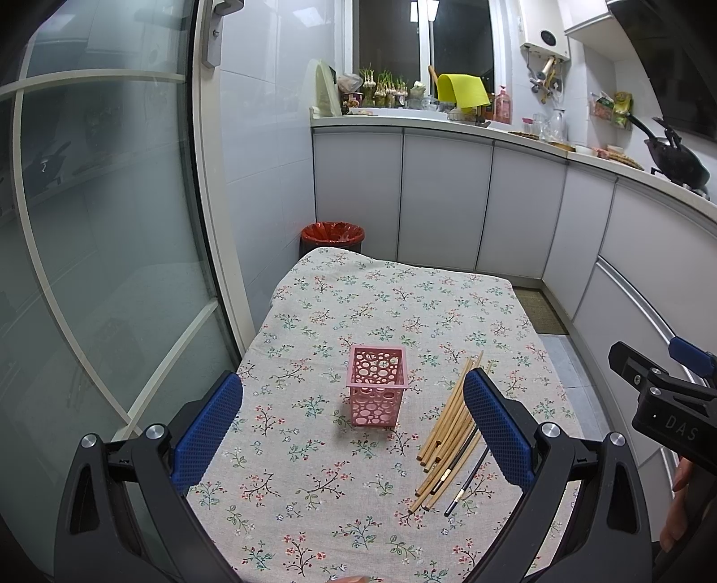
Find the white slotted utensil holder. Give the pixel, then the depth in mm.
not in the image

Checking: how far is the pink perforated holder from my camera right now in mm? Roughly is fine.
328

Tell me if point (320, 237) is nearer to the camera than 1600 millimeters. (yes/no)
yes

How do the floral tablecloth seen at (381, 305) and point (509, 117) compare, which is closer to the camera?
floral tablecloth seen at (381, 305)

What's the z-distance of point (434, 251) from the camera in mm? Roughly is fine.
1288

